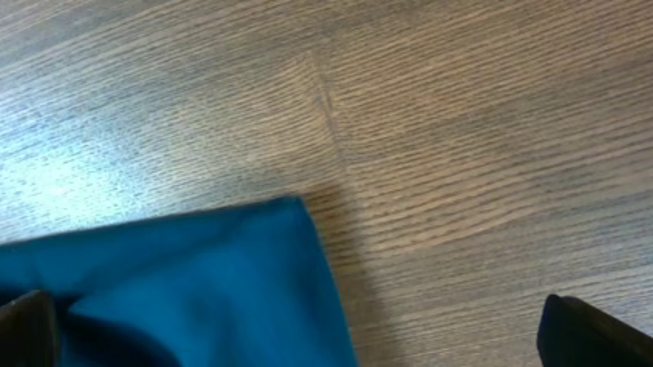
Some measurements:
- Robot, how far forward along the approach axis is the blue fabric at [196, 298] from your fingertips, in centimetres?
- ~10.6cm
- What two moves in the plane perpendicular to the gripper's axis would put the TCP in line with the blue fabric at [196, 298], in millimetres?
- left 53mm, down 94mm
